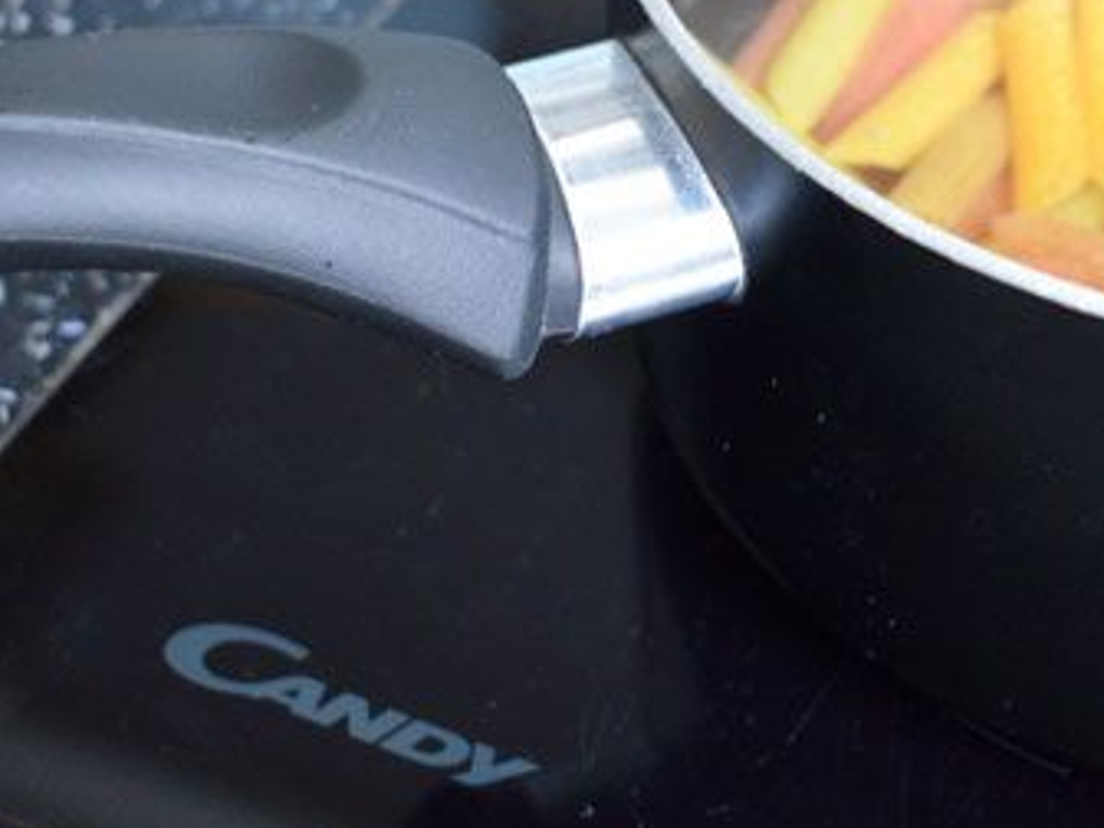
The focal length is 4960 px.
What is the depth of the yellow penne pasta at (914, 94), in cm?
62.9
